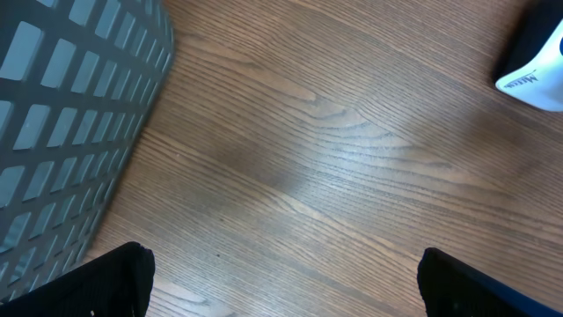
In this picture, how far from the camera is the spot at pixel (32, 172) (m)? 0.17 m
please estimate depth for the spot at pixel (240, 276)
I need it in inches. 14 in
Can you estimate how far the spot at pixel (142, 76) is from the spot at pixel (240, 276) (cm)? 25 cm
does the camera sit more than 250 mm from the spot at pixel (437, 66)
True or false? true
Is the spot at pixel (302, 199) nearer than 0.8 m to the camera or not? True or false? true
